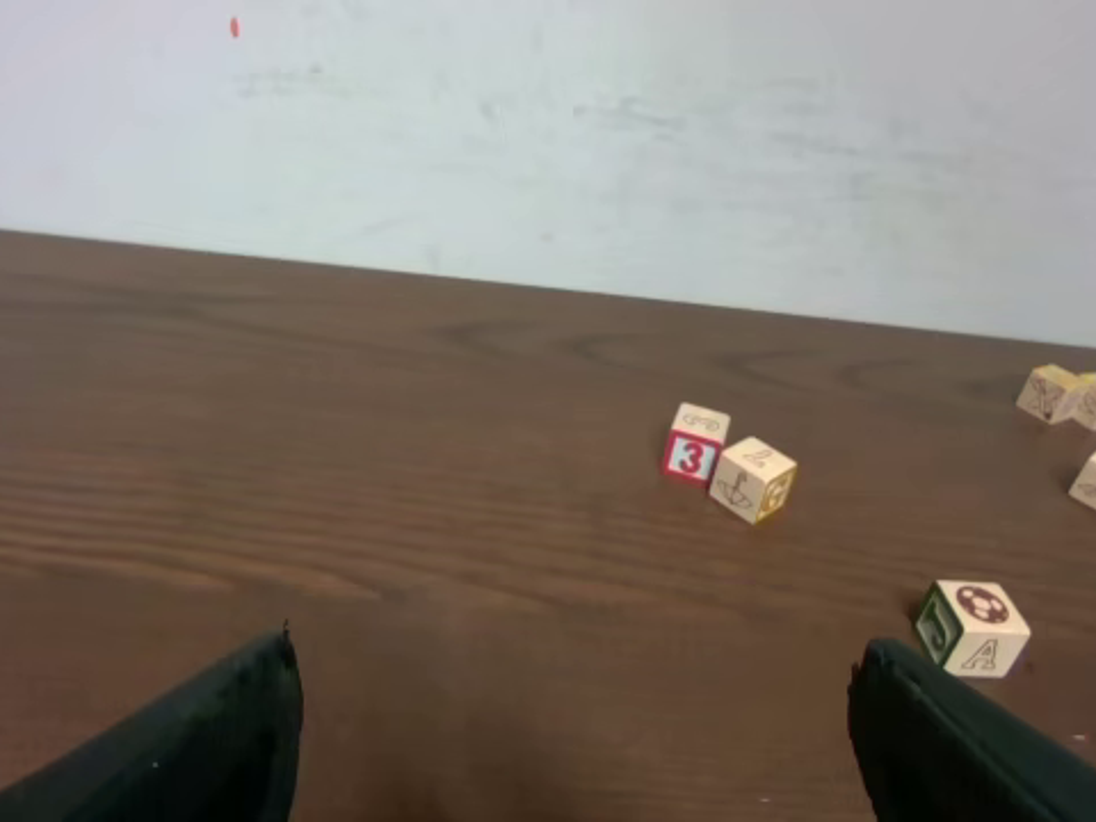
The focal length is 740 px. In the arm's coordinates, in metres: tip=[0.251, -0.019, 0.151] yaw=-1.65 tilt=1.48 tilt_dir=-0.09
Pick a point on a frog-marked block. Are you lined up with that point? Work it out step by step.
Frog-marked block: pixel (971, 626)
Going straight down, the gripper lands: below the picture
Error right in the picture: about 0.184 m
Error up in the picture: about 0.151 m
Picture right, in the arm's axes = (cos(yaw), sin(yaw)) = (cos(-1.65), sin(-1.65)) = (-0.079, -0.997)
Picture up, in the arm's axes = (-sin(yaw), cos(yaw)) = (0.997, -0.079)
Move = error right * picture right + error up * picture up = 0.184 * (-0.079, -0.997) + 0.151 * (0.997, -0.079) = (0.136, -0.195) m
Goal = tip + move = (0.251, -0.019) + (0.136, -0.195) = (0.387, -0.214) m
Length of the move = sqrt(0.136^2 + (-0.195)^2) = 0.238 m
Lined up (within 0.02 m)? 0.238 >= 0.02, so no
